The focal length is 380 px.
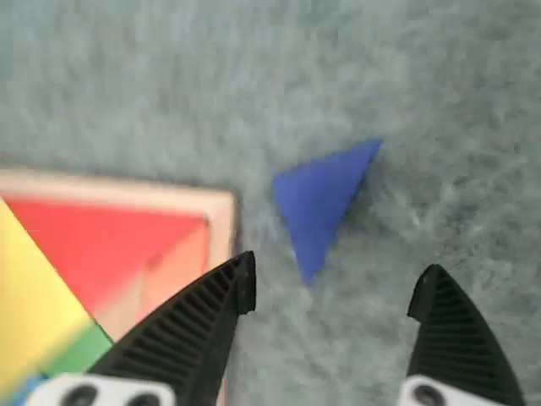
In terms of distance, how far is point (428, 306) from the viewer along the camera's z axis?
0.340ft

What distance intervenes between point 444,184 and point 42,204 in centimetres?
18.3

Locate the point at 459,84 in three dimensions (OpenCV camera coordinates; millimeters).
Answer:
(82, -49, 164)

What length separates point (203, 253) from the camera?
0.170 metres

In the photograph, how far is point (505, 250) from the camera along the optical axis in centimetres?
16.0

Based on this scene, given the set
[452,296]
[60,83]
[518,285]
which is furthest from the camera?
[60,83]

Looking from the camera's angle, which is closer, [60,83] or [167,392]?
[167,392]

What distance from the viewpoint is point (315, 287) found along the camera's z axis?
17.3 centimetres

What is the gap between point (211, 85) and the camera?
0.595 feet

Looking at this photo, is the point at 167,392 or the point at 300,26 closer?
the point at 167,392

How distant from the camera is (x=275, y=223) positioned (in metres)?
0.175

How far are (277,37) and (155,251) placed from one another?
112 millimetres

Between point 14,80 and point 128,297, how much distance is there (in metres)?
0.127

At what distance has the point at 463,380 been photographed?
7.9 centimetres

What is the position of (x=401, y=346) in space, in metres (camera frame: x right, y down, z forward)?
(0.058, 0.064, 0.166)

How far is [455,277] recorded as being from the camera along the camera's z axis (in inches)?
6.42

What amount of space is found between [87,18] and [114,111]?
4.9cm

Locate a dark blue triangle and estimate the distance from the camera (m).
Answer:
[326,199], 0.165 m
